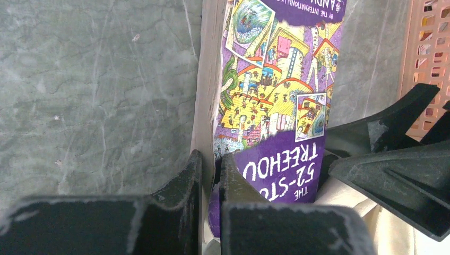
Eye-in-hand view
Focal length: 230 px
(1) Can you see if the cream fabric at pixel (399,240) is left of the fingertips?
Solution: No.
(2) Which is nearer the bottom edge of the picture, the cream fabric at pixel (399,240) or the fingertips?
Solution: The cream fabric at pixel (399,240) is nearer the bottom of the picture than the fingertips.
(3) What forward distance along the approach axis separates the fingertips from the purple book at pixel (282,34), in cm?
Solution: Still 6.5 cm.
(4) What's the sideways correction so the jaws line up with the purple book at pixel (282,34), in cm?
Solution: It comes to 4.4 cm to the right.
